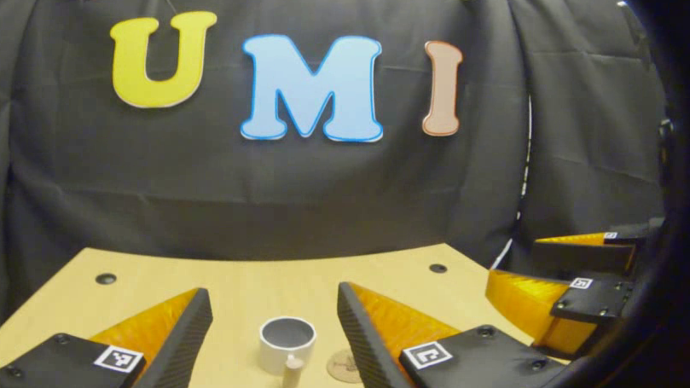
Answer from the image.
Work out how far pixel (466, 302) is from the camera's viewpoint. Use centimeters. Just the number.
52.9
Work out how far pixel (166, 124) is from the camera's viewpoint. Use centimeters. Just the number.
48.3
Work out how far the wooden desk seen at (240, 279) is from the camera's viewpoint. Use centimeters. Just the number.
58.4
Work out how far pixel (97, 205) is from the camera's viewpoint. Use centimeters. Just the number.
47.1
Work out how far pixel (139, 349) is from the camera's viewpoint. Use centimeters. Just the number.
5.8
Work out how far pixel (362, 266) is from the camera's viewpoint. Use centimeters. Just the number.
69.9
